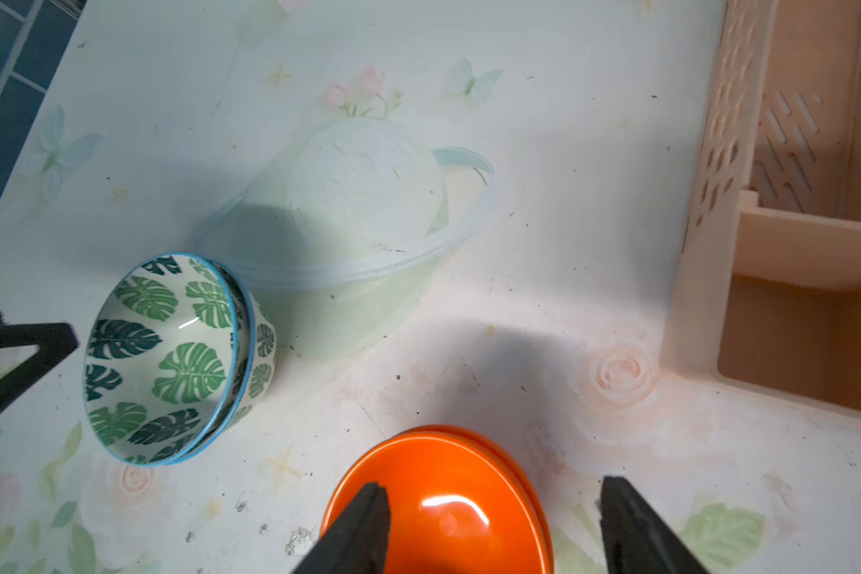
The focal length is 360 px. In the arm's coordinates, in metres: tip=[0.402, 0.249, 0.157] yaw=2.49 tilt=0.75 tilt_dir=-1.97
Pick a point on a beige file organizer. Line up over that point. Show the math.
Beige file organizer: at (837, 281)
Going straight down, the gripper lands at: (534, 429)
Offset right in the image: about 0.156 m
Offset up in the image: about 0.072 m
Image right, in the arm's axes = (cos(yaw), sin(yaw)) = (cos(2.49), sin(2.49)) = (-0.795, 0.606)
Image up, in the arm's axes = (-sin(yaw), cos(yaw)) = (-0.606, -0.795)
Move = offset right * image right + offset up * image up = 0.156 * (-0.795, 0.606) + 0.072 * (-0.606, -0.795) = (-0.168, 0.037) m
New position = tip + move = (0.402, 0.249) + (-0.168, 0.037) = (0.234, 0.286) m
Length of the move = sqrt((-0.168)^2 + 0.037^2) = 0.172 m
Lined up before moving (within 0.02 m)? 0.172 >= 0.02, so no
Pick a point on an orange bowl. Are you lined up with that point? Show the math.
Orange bowl: at (470, 543)
Going straight down, the gripper lands at: (534, 429)
Offset right in the image: about -0.032 m
Offset up in the image: about -0.052 m
Image right, in the arm's axes = (cos(yaw), sin(yaw)) = (cos(2.49), sin(2.49)) = (-0.795, 0.606)
Image up, in the arm's axes = (-sin(yaw), cos(yaw)) = (-0.606, -0.795)
Move = offset right * image right + offset up * image up = -0.032 * (-0.795, 0.606) + (-0.052) * (-0.606, -0.795) = (0.057, 0.022) m
New position = tip + move = (0.402, 0.249) + (0.057, 0.022) = (0.459, 0.271) m
Length of the move = sqrt(0.057^2 + 0.022^2) = 0.061 m
Lined up (within 0.02 m)? 0.061 >= 0.02, so no
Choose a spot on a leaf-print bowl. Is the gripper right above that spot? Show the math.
Leaf-print bowl: at (162, 352)
Going straight down, the gripper lands at: (534, 429)
Offset right in the image: about -0.267 m
Offset up in the image: about 0.045 m
Image right, in the arm's axes = (cos(yaw), sin(yaw)) = (cos(2.49), sin(2.49)) = (-0.795, 0.606)
Image up, in the arm's axes = (-sin(yaw), cos(yaw)) = (-0.606, -0.795)
Move = offset right * image right + offset up * image up = -0.267 * (-0.795, 0.606) + 0.045 * (-0.606, -0.795) = (0.185, -0.198) m
New position = tip + move = (0.402, 0.249) + (0.185, -0.198) = (0.587, 0.051) m
Length of the move = sqrt(0.185^2 + (-0.198)^2) = 0.271 m
Lined up (within 0.02 m)? 0.271 >= 0.02, so no
